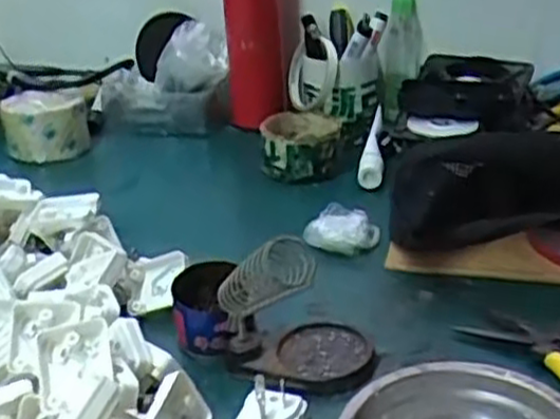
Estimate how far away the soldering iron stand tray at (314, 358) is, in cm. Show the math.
Opposite edges: (275, 344), (372, 371)
Actual size: about 6.7 cm
Size in pixels = sqrt((372 - 275)^2 + (371 - 344)^2) = 101 px
Focal length: about 770 px
Distance = focal length * actual size / size in pixels = 770 * 6.7 / 101 = 51.1 cm
